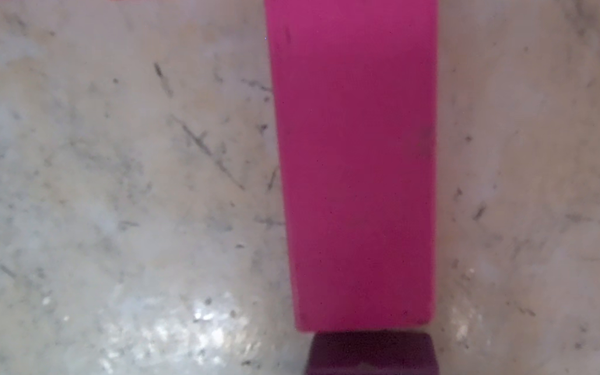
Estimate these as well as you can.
**Where along the depth axis is point (x=122, y=157), counting from the camera (millimeters)?**
Around 93 mm.

**Say the depth of point (x=147, y=277). Give it in millimeters.**
Around 98 mm.

**Distance of point (x=122, y=157) relative to point (x=448, y=3) (millimeters)?**
Around 76 mm.

**Guess how far point (x=596, y=284) is from the lens. Give it in millimeters.**
Around 86 mm.

